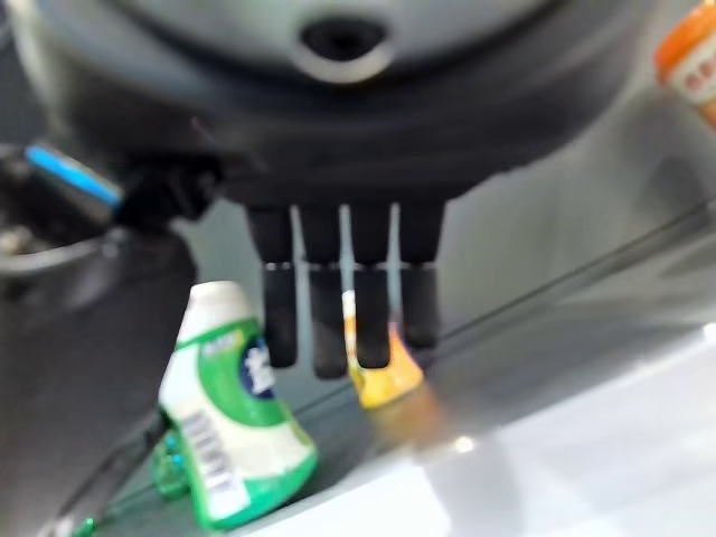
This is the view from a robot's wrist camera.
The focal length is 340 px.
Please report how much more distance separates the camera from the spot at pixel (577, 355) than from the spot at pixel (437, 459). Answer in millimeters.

23 mm.

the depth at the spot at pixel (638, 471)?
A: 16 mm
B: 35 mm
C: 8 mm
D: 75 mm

D

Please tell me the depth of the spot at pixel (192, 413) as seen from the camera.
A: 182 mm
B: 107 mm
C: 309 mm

B

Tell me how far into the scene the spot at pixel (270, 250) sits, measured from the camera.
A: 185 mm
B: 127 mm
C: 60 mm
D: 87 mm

B

